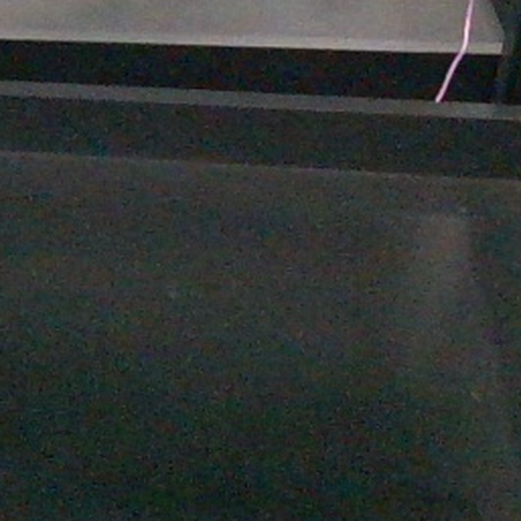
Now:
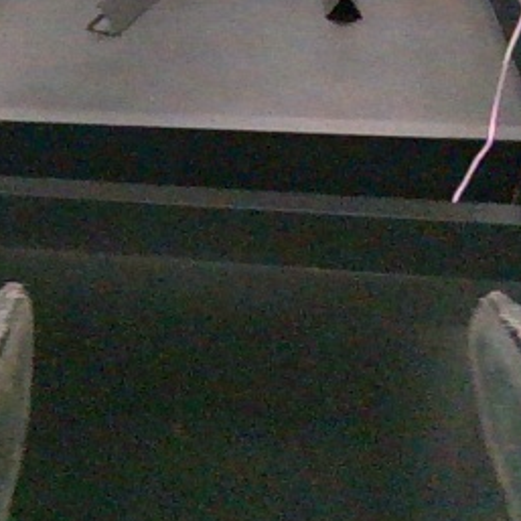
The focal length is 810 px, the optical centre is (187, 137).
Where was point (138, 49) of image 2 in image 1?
out of view
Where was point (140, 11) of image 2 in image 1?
out of view
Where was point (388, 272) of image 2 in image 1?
[371, 171]
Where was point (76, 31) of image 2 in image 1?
out of view
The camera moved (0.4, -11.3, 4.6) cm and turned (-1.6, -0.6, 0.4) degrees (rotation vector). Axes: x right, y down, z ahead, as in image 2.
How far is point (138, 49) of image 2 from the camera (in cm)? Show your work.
Same point in image 1: out of view, so can't triangulate
Estimated depth ≈ 106.3 cm
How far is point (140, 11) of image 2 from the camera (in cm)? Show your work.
Same point in image 1: out of view, so can't triangulate
Estimated depth ≈ 114.7 cm
